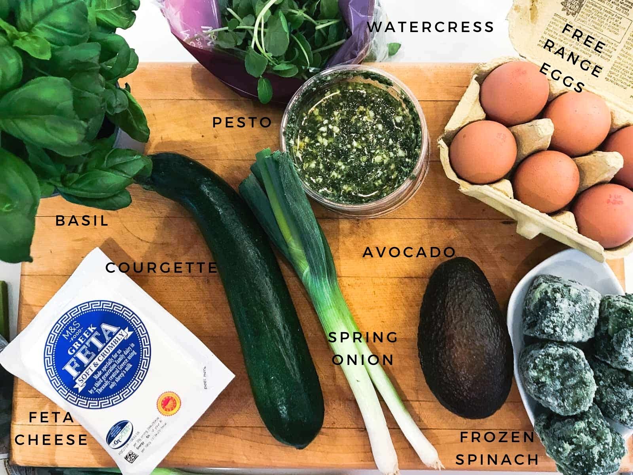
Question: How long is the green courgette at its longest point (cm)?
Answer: 20.1

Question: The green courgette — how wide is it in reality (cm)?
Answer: 3.8

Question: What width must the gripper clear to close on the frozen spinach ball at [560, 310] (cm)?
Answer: 4.6

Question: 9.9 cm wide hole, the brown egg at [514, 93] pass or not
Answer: yes

